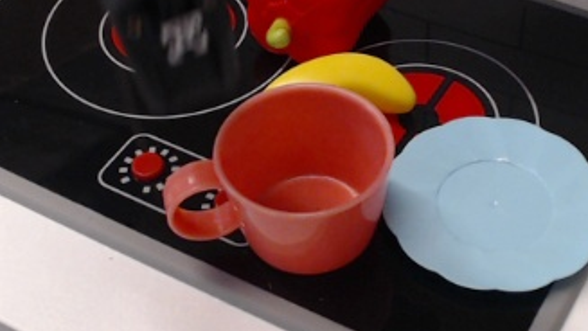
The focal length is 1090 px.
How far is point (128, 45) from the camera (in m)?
0.28
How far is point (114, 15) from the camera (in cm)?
27.2
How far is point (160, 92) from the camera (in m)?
0.30
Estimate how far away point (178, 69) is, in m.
0.30
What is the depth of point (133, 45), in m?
0.28
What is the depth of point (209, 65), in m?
0.31
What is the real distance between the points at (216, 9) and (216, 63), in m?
0.03
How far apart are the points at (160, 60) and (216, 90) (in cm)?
2.3
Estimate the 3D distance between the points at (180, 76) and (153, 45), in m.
0.03
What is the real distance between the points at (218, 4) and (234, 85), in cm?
3.6
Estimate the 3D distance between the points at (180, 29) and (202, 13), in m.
0.01
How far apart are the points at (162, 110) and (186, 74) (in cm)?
1.2
